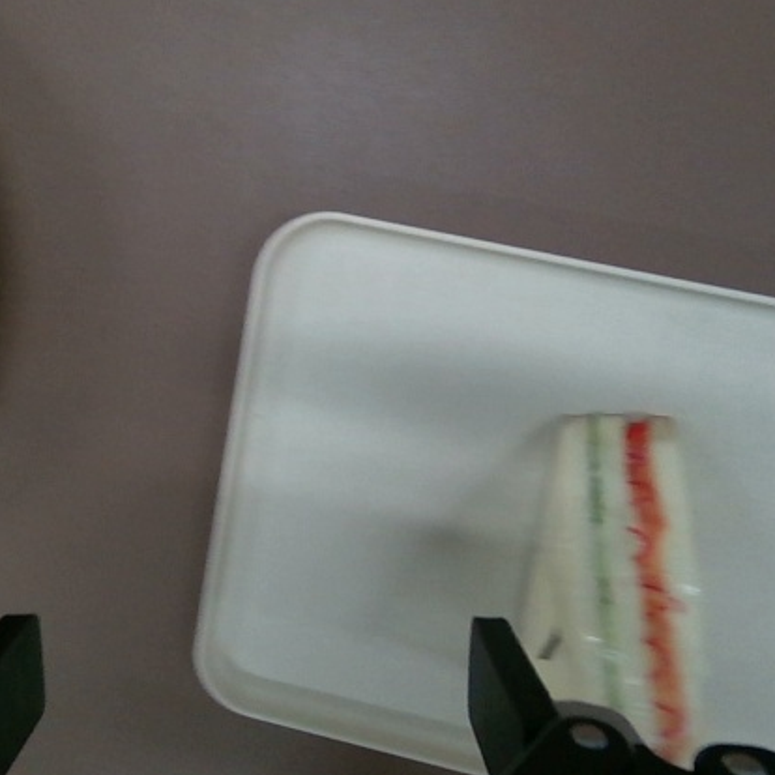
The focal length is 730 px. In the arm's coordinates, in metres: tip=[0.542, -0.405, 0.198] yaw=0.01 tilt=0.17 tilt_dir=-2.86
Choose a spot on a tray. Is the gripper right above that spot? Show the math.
Tray: at (386, 403)
Going straight down, the gripper lands at: (352, 418)
Offset right in the picture ≈ 0.016 m
Offset up in the picture ≈ 0.009 m
Picture right, in the arm's axes = (cos(yaw), sin(yaw)) = (cos(0.01), sin(0.01)) = (1.000, 0.010)
Picture up, in the arm's axes = (-sin(yaw), cos(yaw)) = (-0.010, 1.000)
Move = offset right × picture right + offset up × picture up = 0.016 × (1.000, 0.010) + 0.009 × (-0.010, 1.000) = (0.016, 0.009) m
Goal = tip + move = (0.542, -0.405) + (0.016, 0.009) = (0.558, -0.396) m
Length of the move = √(0.016² + 0.009²) = 0.018 m
Lined up (within 0.02 m)? 0.018 < 0.02, so yes
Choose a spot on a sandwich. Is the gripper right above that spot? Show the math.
Sandwich: at (622, 573)
Going straight down, the gripper lands at: (352, 418)
Offset right in the picture ≈ 0.115 m
Offset up in the picture ≈ -0.048 m
Picture right, in the arm's axes = (cos(yaw), sin(yaw)) = (cos(0.01), sin(0.01)) = (1.000, 0.010)
Picture up, in the arm's axes = (-sin(yaw), cos(yaw)) = (-0.010, 1.000)
Move = offset right × picture right + offset up × picture up = 0.115 × (1.000, 0.010) + (-0.048) × (-0.010, 1.000) = (0.115, -0.047) m
Goal = tip + move = (0.542, -0.405) + (0.115, -0.047) = (0.657, -0.452) m
Length of the move = √(0.115² + (-0.047)²) = 0.124 m
Lined up (within 0.02 m)? 0.124 ≥ 0.02, so no
